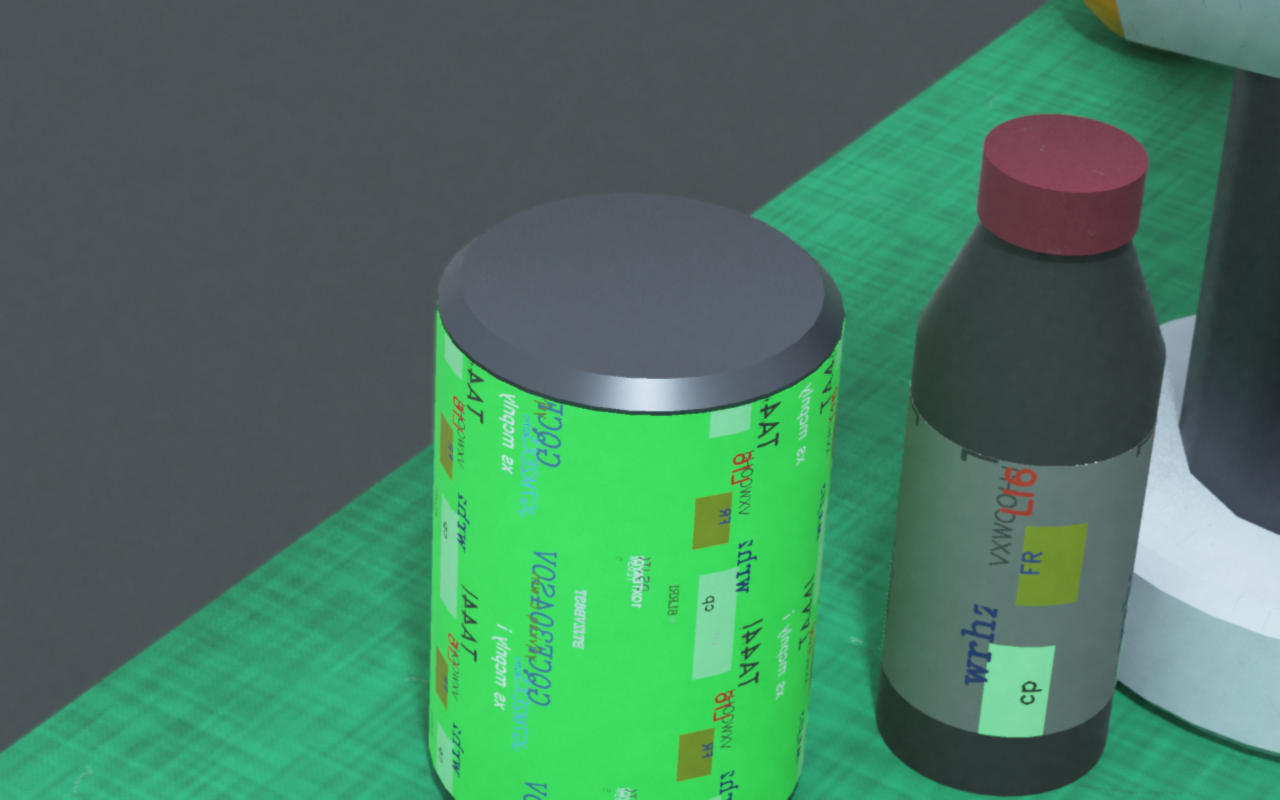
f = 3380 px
The surface at column 1171, row 380 or the can at pixel column 629, row 503, which one's closer?
The can at pixel column 629, row 503
What's the as-the-crow-flies distance from the can at pixel column 629, row 503 to the bottle at pixel column 1024, row 470? Use cm.
Around 8.0cm
am i right that the bottle at pixel column 1024, row 470 is further from camera than the surface at column 1114, row 15
True or false?
False
